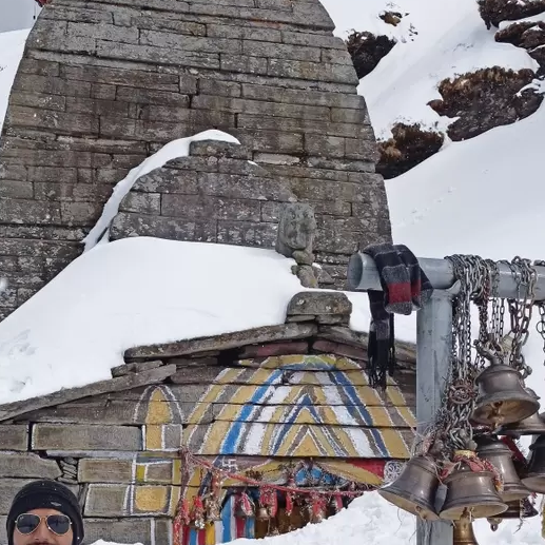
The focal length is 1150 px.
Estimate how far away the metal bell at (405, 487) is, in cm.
396.3
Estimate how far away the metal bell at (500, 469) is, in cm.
418.4
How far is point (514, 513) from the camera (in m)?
4.457
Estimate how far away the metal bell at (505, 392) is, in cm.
419.9
